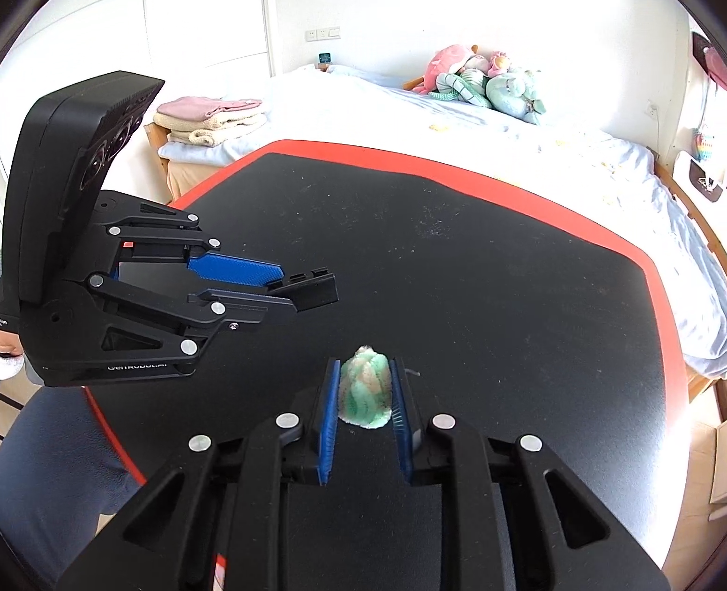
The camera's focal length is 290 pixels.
Query: Depth to pixel (492, 295), please.
Result: ~9.4 in
Query: So how far away from us is the green-and-cream wad at (366, 391) in this picture?
Result: ~4.1 in
Query: distance from camera to pixel (267, 171)?
Result: ~16.1 in
Query: Where along the depth axis is pixel (305, 231), counting from the camera?
Result: ~11.8 in
Query: Compute the depth of pixel (264, 108) in camera coordinates.
Result: ~28.5 in
Query: Is pixel (248, 383) more remote from the camera than pixel (573, 182)?
Result: no
Query: If you measured straight from pixel (492, 295) to the green-and-cream wad at (366, 391) with a ruler, what would you get?
Result: ~7.0 in
Query: Estimate depth: pixel (355, 420).
Result: ~4.2 in
